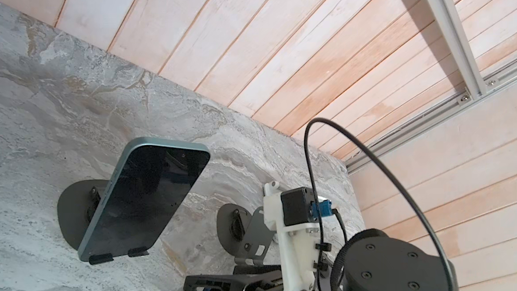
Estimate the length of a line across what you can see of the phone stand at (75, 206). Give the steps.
Real size ≈ 6.3 cm
Opposite edges: (63, 236), (88, 179)
Size in pixels = √((88 - 63)² + (236 - 179)²) = 62 px
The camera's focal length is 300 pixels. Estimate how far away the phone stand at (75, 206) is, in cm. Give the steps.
Depth = focal length × real size / size in pixels = 300 × 6.3 / 62 = 30.5 cm
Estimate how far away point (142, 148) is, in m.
0.211
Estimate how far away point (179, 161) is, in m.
0.242
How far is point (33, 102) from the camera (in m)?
0.325
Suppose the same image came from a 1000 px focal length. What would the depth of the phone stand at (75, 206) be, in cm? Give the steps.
Depth = focal length × real size / size in pixels = 1000 × 6.3 / 62 = 101.6 cm
